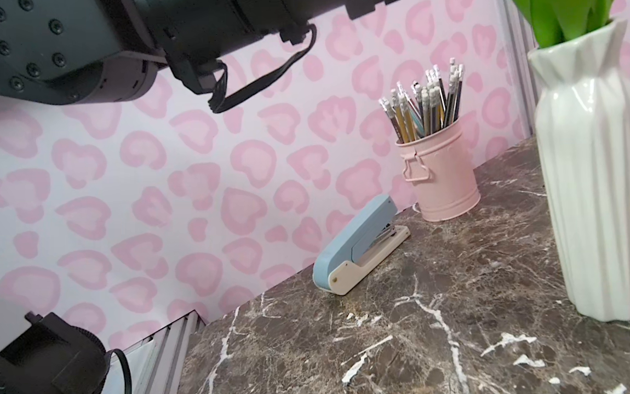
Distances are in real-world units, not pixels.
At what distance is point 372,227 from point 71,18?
0.350m

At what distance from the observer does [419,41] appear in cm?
65.9

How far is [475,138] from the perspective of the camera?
70.1 centimetres

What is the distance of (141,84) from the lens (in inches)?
10.25

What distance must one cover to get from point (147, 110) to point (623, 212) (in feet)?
1.968

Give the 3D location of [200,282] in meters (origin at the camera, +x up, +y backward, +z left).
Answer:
(-0.138, -0.650, 0.186)

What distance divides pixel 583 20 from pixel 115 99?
0.866 feet

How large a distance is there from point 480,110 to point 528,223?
0.363m

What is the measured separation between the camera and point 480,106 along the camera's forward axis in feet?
2.278

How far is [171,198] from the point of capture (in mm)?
626

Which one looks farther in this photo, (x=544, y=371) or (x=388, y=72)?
(x=388, y=72)

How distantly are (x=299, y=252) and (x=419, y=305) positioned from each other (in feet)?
1.123

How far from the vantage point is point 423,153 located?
1.573 ft

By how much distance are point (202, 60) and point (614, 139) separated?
0.789 feet

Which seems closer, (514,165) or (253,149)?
(514,165)

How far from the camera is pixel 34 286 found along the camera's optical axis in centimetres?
60.9

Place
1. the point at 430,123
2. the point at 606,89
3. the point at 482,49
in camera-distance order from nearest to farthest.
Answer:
1. the point at 606,89
2. the point at 430,123
3. the point at 482,49

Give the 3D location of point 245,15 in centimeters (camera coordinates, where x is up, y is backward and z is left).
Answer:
(8.7, -21.7, 3.4)

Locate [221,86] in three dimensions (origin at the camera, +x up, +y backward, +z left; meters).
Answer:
(0.063, -0.259, 0.056)

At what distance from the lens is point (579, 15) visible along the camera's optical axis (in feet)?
0.606

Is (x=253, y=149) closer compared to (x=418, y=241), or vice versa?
(x=418, y=241)

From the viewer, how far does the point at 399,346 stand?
1.042ft

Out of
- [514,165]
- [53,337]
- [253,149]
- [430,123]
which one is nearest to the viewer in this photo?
[53,337]
